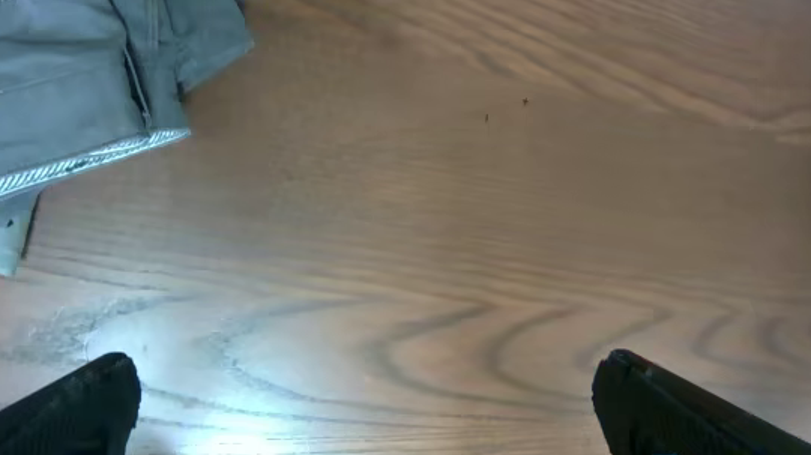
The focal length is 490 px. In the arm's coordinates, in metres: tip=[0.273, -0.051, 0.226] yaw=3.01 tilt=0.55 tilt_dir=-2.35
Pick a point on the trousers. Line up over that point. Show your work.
Trousers: at (6, 56)
Spot straight below the gripper: (237, 247)
Gap right in the picture ≈ -0.110 m
Gap up in the picture ≈ 0.097 m
Picture right, in the arm's axes = (cos(yaw), sin(yaw)) = (cos(3.01), sin(3.01)) = (-0.991, 0.131)
Picture up, in the arm's axes = (-sin(yaw), cos(yaw)) = (-0.131, -0.991)
Move = gap right * picture right + gap up * picture up = -0.110 * (-0.991, 0.131) + 0.097 * (-0.131, -0.991) = (0.096, -0.111) m
Target = tip + move = (0.273, -0.051) + (0.096, -0.111) = (0.369, -0.162) m
Length of the move = sqrt(0.096^2 + (-0.111)^2) = 0.147 m
Lined up before moving (within 0.02 m)? 0.147 >= 0.02, so no
